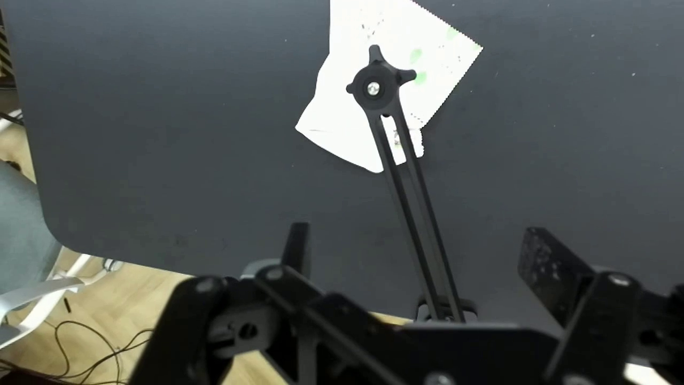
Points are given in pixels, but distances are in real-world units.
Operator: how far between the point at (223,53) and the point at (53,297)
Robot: 1206 millimeters
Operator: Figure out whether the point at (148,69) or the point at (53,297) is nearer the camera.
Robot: the point at (148,69)
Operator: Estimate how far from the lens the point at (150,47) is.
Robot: 481 millimeters
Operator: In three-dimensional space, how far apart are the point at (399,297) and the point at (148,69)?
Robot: 439 millimeters
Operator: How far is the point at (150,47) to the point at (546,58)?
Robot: 453 millimeters
